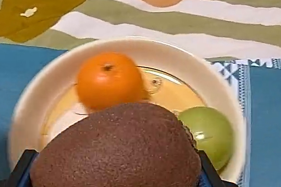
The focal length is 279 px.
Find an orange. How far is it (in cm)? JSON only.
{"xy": [109, 80], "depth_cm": 23.0}
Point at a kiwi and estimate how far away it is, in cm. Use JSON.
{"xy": [114, 167], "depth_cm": 8.8}
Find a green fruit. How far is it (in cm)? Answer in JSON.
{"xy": [210, 133], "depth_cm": 19.2}
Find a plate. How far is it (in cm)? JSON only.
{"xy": [28, 102], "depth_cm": 24.9}
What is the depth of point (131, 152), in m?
0.090
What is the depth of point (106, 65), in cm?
23.5
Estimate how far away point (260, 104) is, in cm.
25.2
